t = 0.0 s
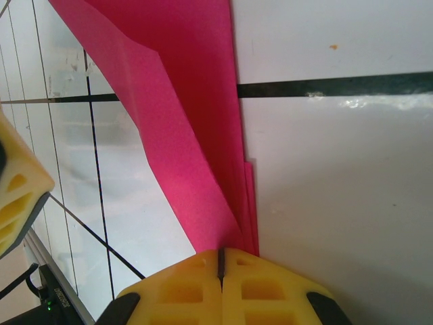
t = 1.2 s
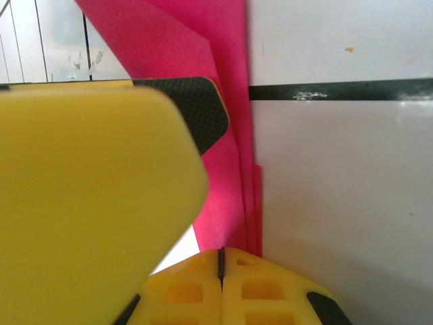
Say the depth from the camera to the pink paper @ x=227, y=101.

0.079 metres.

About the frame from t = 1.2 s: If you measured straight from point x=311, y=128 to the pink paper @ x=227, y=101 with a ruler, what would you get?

The distance is about 0.026 metres.

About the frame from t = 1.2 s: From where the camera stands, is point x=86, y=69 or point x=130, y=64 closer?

That's point x=130, y=64.

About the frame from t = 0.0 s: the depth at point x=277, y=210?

I'd estimate 0.077 metres.

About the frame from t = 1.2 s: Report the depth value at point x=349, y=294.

It's about 0.066 metres away.

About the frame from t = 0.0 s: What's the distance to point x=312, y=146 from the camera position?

The depth is 0.066 metres.

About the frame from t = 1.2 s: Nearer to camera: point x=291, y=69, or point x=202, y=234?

Pretty sure it's point x=291, y=69.

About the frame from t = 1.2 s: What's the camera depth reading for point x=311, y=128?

Somewhere near 0.065 metres.

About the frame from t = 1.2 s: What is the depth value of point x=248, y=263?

Estimated at 0.079 metres.

